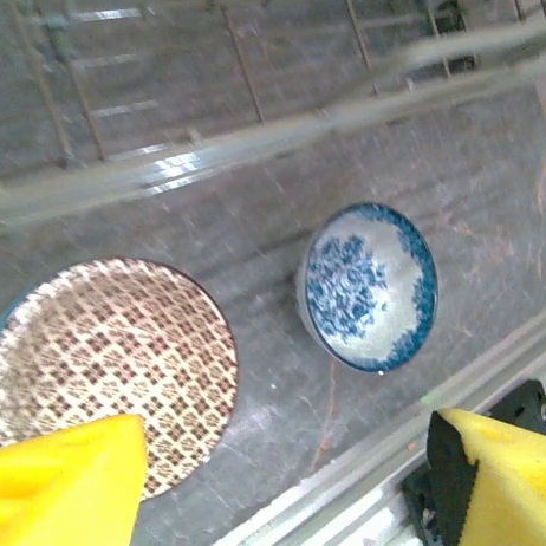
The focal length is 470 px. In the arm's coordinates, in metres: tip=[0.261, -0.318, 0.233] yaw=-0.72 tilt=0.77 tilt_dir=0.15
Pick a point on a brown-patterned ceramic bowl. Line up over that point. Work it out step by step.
Brown-patterned ceramic bowl: pixel (118, 336)
Going straight down, the gripper lands at: (104, 360)
Error right in the image ≈ 0.007 m
Error up in the image ≈ 0.014 m
Image right, in the arm's axes = (cos(yaw), sin(yaw)) = (cos(-0.72), sin(-0.72)) = (0.752, -0.659)
Image up, in the arm's axes = (-sin(yaw), cos(yaw)) = (0.659, 0.752)
Move = error right · image right + error up · image up = 0.007 · (0.752, -0.659) + 0.014 · (0.659, 0.752) = (0.014, 0.006) m
Target = tip + move = (0.261, -0.318) + (0.014, 0.006) = (0.275, -0.312) m
Length of the move = √(0.014² + 0.006²) = 0.015 m
Lined up before moving (within 0.02 m)? 0.015 < 0.02, so yes
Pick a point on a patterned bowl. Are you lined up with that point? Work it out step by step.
Patterned bowl: pixel (365, 277)
Going straight down, the gripper lands at: (104, 360)
Error right in the image ≈ 0.195 m
Error up in the image ≈ 0.054 m
Image right, in the arm's axes = (cos(yaw), sin(yaw)) = (cos(-0.72), sin(-0.72)) = (0.752, -0.659)
Image up, in the arm's axes = (-sin(yaw), cos(yaw)) = (0.659, 0.752)
Move = error right · image right + error up · image up = 0.195 · (0.752, -0.659) + 0.054 · (0.659, 0.752) = (0.182, -0.088) m
Target = tip + move = (0.261, -0.318) + (0.182, -0.088) = (0.443, -0.406) m
Length of the move = √(0.182² + (-0.088)²) = 0.202 m
Lined up (within 0.02 m)? 0.202 ≥ 0.02, so no
